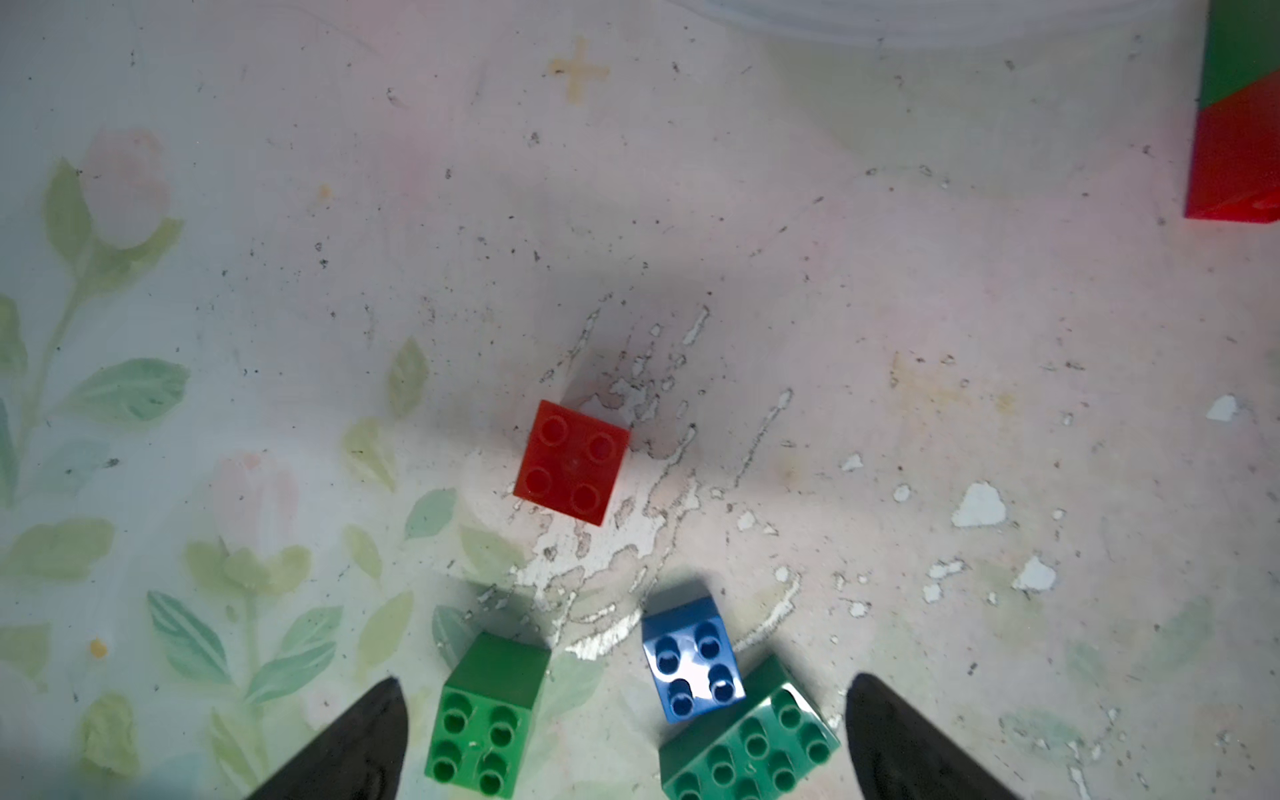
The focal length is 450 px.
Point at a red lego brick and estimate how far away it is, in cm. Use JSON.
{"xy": [575, 451], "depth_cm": 14.8}
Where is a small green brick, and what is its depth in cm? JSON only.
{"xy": [495, 681], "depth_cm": 16.4}
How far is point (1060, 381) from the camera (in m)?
0.180
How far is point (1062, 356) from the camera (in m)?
0.180
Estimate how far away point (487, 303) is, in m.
0.184
